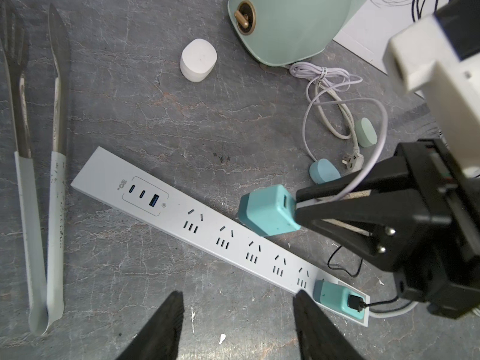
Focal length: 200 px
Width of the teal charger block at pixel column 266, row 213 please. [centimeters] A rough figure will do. 5 cm
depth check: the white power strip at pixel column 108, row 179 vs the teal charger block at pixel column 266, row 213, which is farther the white power strip
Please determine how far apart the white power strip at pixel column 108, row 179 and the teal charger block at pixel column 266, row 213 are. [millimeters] 157 mm
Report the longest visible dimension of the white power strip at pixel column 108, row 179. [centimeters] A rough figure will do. 31 cm
